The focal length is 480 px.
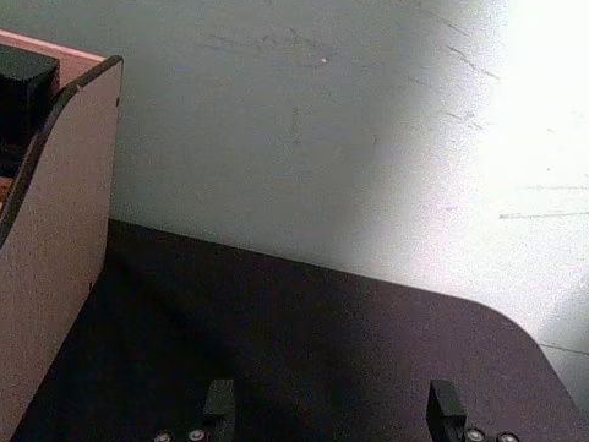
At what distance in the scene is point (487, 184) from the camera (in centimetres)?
38.0

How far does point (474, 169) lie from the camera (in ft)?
1.227

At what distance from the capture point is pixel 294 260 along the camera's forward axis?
410 mm

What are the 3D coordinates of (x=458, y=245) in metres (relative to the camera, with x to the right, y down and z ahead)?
(0.140, 0.021, 0.406)

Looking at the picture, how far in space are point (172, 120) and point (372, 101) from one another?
0.146 meters

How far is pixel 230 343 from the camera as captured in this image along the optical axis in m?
0.287

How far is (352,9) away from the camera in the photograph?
321 millimetres

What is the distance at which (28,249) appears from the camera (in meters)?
0.185

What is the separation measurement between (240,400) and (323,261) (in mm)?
178

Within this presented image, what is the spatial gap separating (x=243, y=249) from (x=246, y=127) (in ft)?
0.340

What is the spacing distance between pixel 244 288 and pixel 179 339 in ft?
0.230

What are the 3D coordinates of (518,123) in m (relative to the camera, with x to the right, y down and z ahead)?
(0.167, -0.073, 0.357)

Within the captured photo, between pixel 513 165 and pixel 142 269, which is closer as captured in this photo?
pixel 142 269

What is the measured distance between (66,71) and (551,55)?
311 millimetres

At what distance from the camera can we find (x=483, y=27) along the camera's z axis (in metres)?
0.326

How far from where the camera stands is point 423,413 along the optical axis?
0.932ft

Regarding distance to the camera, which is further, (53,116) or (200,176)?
(200,176)

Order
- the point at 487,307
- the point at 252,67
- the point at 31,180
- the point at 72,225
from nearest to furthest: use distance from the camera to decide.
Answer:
the point at 31,180, the point at 72,225, the point at 252,67, the point at 487,307

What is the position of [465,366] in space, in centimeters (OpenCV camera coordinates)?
(12.1, 10.3, 33.3)

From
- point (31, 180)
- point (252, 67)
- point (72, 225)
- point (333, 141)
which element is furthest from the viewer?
point (333, 141)

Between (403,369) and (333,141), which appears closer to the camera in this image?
(403,369)

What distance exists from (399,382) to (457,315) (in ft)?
0.379

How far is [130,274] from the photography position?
0.319 m
